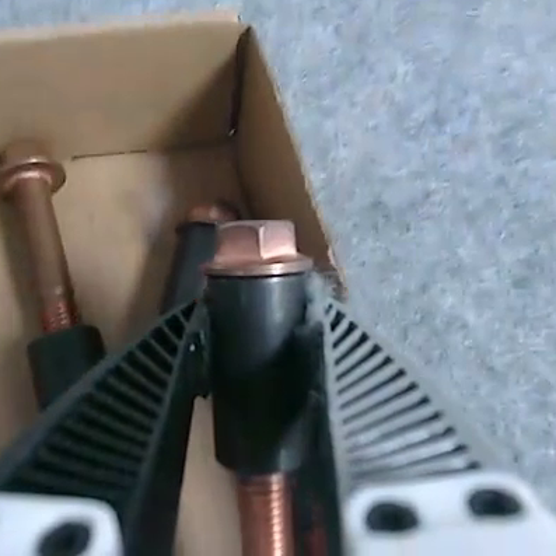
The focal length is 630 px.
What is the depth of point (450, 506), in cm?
7.5
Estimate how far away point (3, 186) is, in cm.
19.3
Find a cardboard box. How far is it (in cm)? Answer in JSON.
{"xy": [161, 114], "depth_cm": 20.0}
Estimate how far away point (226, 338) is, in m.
0.123
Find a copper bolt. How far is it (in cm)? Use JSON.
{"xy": [263, 496], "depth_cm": 12.4}
